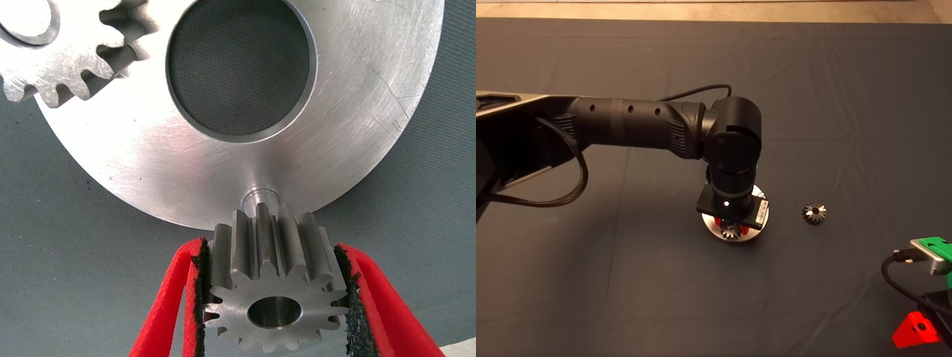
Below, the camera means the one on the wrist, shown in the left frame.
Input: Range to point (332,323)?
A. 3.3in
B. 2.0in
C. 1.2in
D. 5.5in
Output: A.
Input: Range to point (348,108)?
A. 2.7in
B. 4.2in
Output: B.
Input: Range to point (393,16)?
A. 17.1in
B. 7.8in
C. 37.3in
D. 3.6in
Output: D.
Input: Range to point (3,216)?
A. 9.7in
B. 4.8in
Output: B.
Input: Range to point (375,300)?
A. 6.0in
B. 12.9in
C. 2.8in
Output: C.
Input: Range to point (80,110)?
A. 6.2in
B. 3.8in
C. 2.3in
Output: B.
